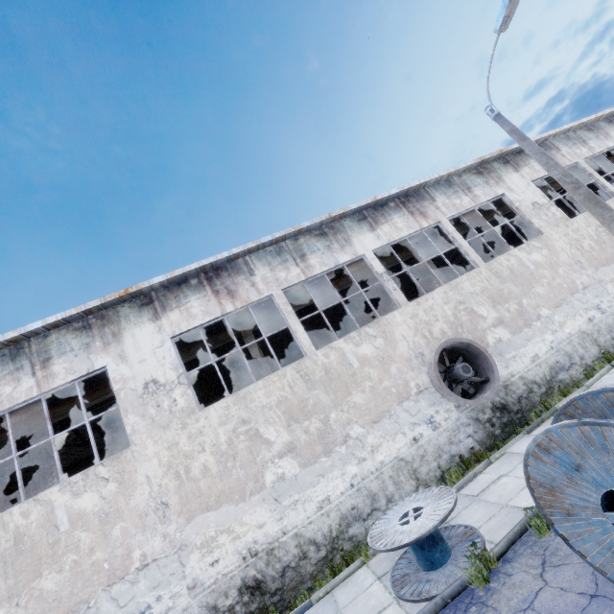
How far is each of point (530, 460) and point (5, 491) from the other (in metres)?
31.5

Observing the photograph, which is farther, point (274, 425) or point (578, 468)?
point (274, 425)

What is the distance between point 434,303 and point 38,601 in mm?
13900

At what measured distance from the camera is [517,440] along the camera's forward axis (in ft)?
30.1

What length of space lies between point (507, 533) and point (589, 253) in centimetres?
1370

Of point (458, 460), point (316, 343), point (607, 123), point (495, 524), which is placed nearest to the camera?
point (495, 524)

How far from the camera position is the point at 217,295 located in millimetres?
10906

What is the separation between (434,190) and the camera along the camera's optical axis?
14266 mm

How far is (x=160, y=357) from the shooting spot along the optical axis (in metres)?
9.80

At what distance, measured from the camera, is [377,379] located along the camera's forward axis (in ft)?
33.6

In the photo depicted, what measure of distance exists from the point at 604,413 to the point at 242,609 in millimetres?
8850

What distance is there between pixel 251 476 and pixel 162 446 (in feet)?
8.81

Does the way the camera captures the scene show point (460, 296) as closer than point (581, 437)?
No

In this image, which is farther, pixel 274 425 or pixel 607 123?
pixel 607 123

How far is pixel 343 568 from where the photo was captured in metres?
7.95

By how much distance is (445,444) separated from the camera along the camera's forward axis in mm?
9602

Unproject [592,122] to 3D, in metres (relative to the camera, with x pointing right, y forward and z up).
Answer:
(16.68, 17.94, 10.79)

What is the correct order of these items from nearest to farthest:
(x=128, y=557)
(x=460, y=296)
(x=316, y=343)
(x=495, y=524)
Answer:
(x=495, y=524) → (x=128, y=557) → (x=460, y=296) → (x=316, y=343)

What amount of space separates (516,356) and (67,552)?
48.0 feet

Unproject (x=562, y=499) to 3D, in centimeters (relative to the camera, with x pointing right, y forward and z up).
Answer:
(305, 366, -229)

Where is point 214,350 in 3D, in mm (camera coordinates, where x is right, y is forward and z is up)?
(-5753, 19078, -2713)

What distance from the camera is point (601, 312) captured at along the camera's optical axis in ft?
40.6

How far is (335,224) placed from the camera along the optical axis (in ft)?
42.1
